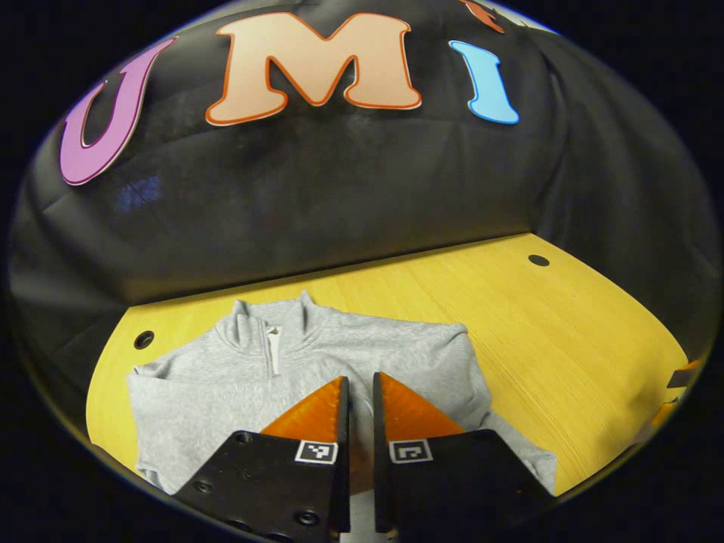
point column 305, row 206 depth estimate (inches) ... 14.0
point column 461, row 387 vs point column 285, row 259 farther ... point column 285, row 259
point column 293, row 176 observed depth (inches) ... 12.7
